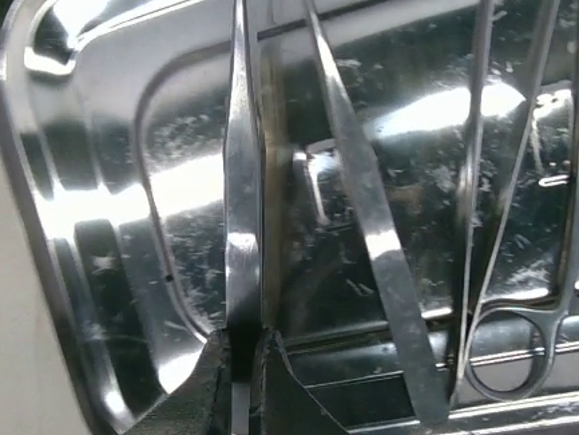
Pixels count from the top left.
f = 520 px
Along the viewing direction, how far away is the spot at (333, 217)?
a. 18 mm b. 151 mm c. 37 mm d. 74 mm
b.
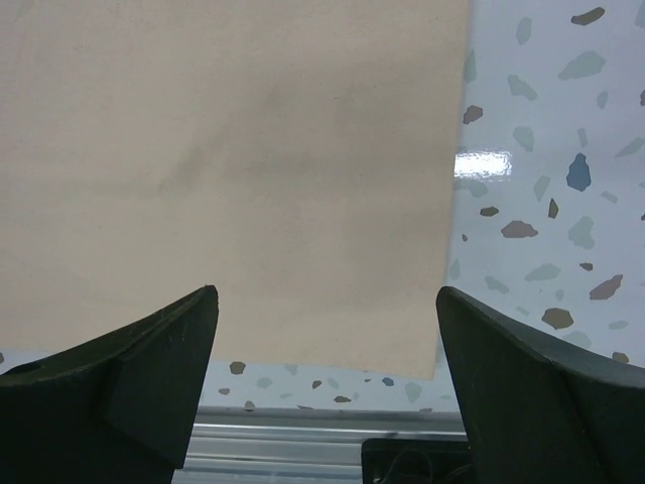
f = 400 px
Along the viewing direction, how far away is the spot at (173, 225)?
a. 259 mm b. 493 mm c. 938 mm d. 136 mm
a.
